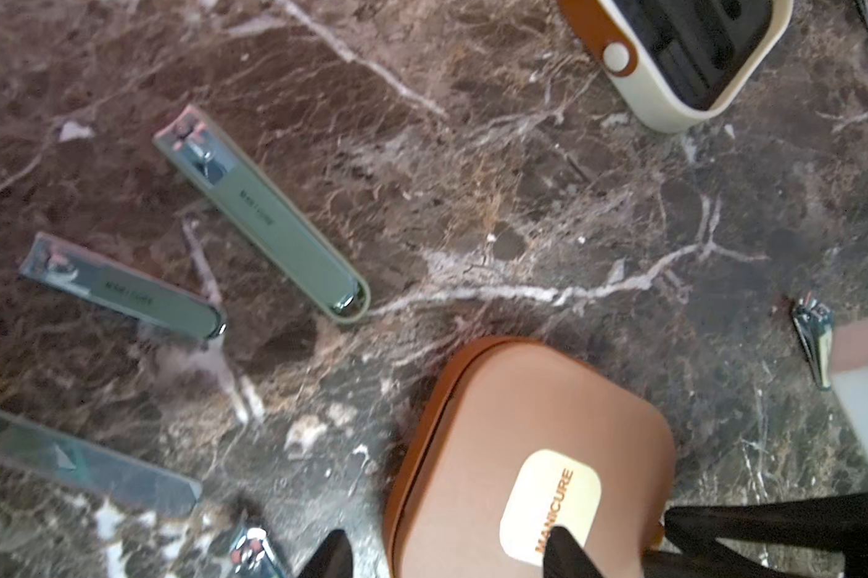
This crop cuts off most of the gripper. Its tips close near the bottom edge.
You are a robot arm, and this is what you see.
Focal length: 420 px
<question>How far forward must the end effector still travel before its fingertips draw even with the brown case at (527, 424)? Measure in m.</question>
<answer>About 0.060 meters, forward only.</answer>
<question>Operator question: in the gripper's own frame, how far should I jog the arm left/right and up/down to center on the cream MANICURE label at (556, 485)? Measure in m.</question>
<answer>Aligning the claw with the cream MANICURE label at (556, 485) in the end effector's frame takes 0.043 meters right and 0.040 meters down.</answer>
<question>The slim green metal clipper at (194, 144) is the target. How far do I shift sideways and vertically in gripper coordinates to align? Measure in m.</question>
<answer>Move the gripper 0.081 meters left and 0.073 meters up.</answer>
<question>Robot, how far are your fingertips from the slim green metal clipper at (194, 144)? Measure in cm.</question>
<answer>13.6 centimeters from the fingertips.</answer>
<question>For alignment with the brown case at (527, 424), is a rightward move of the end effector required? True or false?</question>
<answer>True.</answer>
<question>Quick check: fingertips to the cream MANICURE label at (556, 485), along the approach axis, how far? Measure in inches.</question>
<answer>Around 2.1 inches forward.</answer>
